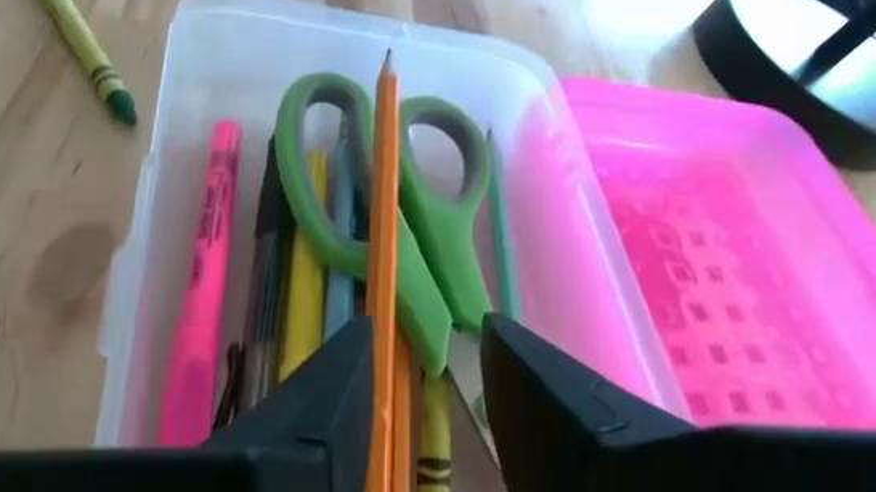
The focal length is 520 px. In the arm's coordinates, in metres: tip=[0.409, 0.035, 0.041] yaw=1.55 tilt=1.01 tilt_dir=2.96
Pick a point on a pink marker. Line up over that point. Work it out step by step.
Pink marker: at (199, 292)
Where the gripper would land: (394, 376)
Error right in the picture ≈ -0.050 m
Error up in the picture ≈ 0.020 m
Picture right, in the arm's axes = (cos(yaw), sin(yaw)) = (cos(1.55), sin(1.55)) = (0.021, 1.000)
Picture up, in the arm's axes = (-sin(yaw), cos(yaw)) = (-1.000, 0.021)
Move = error right * picture right + error up * picture up = -0.050 * (0.021, 1.000) + 0.020 * (-1.000, 0.021) = (-0.021, -0.050) m
Target = tip + move = (0.409, 0.035) + (-0.021, -0.050) = (0.388, -0.015) m
Distance to move = sqrt((-0.021)^2 + (-0.050)^2) = 0.054 m
Lined up before moving (within 0.02 m)? 0.054 >= 0.02, so no
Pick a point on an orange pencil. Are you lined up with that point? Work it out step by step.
Orange pencil: at (379, 278)
Where the gripper would land: (394, 376)
Error right in the picture ≈ -0.007 m
Error up in the picture ≈ 0.018 m
Picture right, in the arm's axes = (cos(yaw), sin(yaw)) = (cos(1.55), sin(1.55)) = (0.021, 1.000)
Picture up, in the arm's axes = (-sin(yaw), cos(yaw)) = (-1.000, 0.021)
Move = error right * picture right + error up * picture up = -0.007 * (0.021, 1.000) + 0.018 * (-1.000, 0.021) = (-0.018, -0.007) m
Target = tip + move = (0.409, 0.035) + (-0.018, -0.007) = (0.391, 0.028) m
Distance to move = sqrt((-0.018)^2 + (-0.007)^2) = 0.019 m
Lined up (within 0.02 m)? 0.019 < 0.02, so yes
